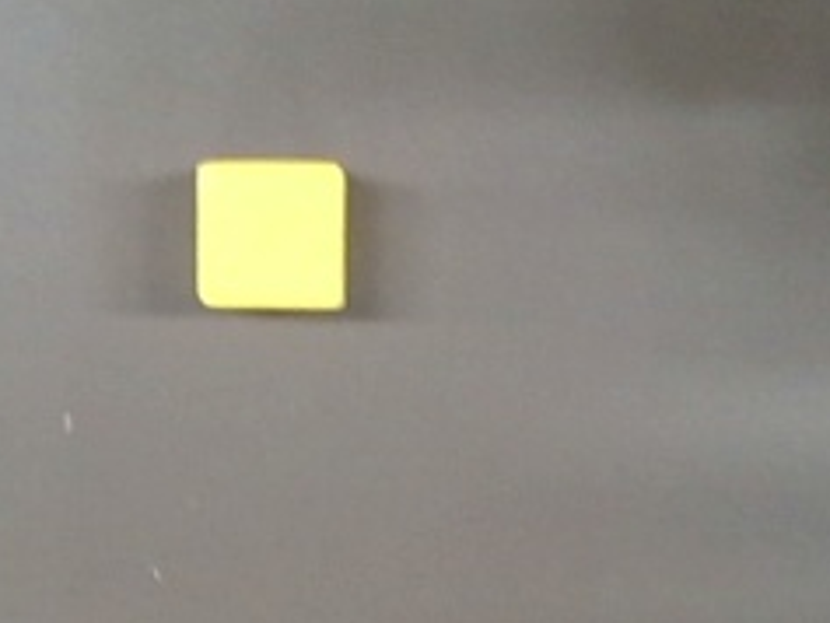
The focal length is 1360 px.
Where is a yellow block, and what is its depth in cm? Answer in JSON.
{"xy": [267, 215], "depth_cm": 46.5}
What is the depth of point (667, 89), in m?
0.506
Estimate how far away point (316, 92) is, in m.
0.506
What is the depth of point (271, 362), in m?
0.518
